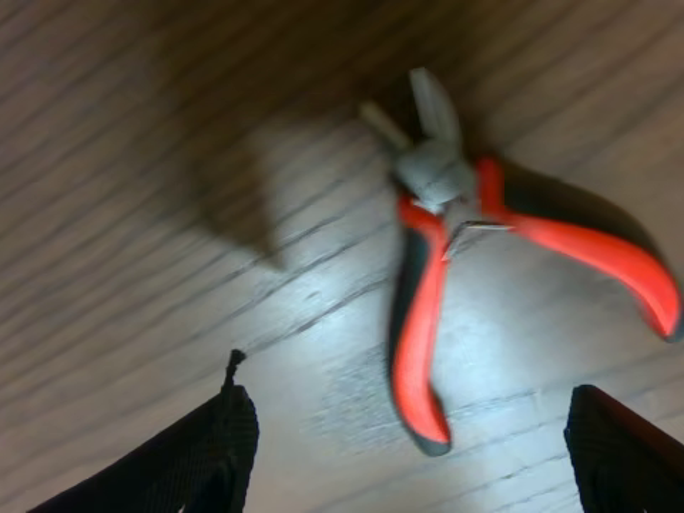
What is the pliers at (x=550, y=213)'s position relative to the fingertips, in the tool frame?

Right 0.038 m, up 0.030 m and forward 0.045 m

